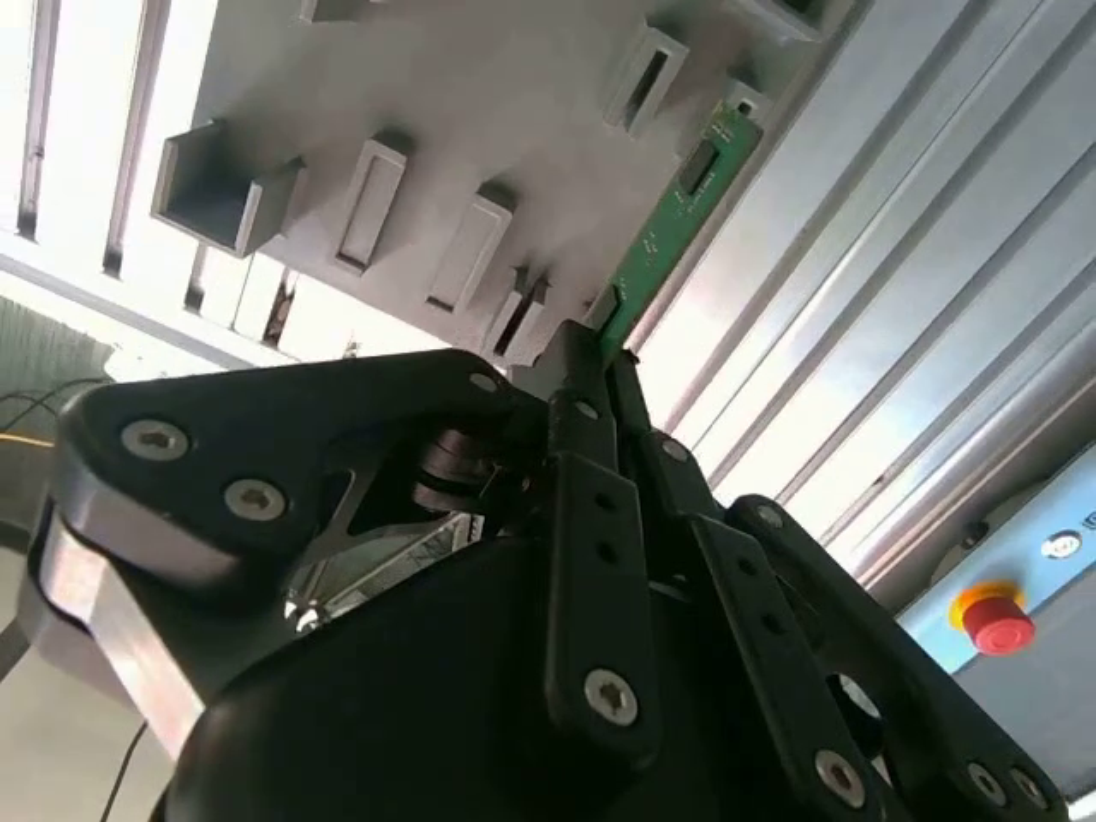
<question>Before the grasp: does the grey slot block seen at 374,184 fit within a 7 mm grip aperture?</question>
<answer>no</answer>
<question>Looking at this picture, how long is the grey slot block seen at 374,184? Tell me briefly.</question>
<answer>Somewhere around 56 mm.</answer>
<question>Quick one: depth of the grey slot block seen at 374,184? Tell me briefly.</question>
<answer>Its depth is about 279 mm.</answer>
